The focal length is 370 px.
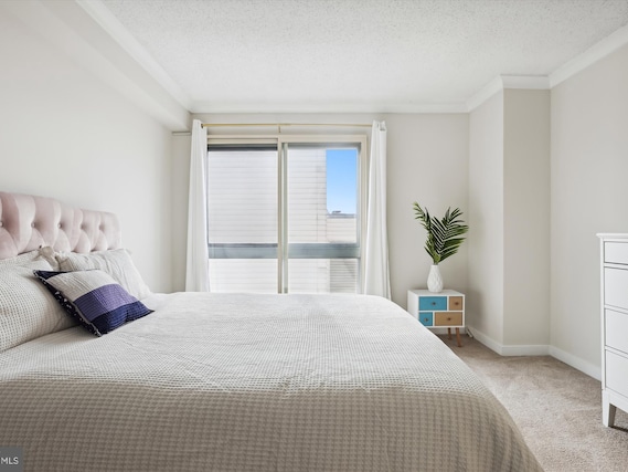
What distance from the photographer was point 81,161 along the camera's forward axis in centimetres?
241

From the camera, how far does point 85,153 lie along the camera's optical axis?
2459 mm

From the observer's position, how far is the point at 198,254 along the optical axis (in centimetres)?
394

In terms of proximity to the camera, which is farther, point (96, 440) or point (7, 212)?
point (7, 212)

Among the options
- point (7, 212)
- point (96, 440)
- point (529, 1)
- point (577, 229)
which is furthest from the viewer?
point (577, 229)

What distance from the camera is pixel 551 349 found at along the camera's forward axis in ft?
11.3

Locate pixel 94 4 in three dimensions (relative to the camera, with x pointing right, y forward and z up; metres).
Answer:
(-1.30, 2.15, 1.36)

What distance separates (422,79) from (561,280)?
215 cm

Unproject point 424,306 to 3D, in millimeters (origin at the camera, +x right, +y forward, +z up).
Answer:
(1072, 3668, -689)

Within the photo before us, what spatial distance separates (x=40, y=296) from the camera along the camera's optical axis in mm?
1452

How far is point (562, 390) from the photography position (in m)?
2.69

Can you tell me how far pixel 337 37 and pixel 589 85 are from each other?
2014 mm

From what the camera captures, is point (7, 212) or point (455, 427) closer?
point (455, 427)

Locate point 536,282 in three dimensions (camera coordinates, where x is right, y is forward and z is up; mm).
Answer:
(2023, 3462, -422)

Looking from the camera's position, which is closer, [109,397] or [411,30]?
[109,397]

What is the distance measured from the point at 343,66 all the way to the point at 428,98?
4.12 feet

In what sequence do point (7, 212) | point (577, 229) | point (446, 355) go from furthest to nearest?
1. point (577, 229)
2. point (7, 212)
3. point (446, 355)

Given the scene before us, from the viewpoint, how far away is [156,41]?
266 centimetres

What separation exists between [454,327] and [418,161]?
179 cm

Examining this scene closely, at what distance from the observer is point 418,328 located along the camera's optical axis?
1.75 metres

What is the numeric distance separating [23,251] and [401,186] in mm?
3390

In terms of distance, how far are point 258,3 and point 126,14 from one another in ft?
2.82

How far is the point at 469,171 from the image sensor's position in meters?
4.11
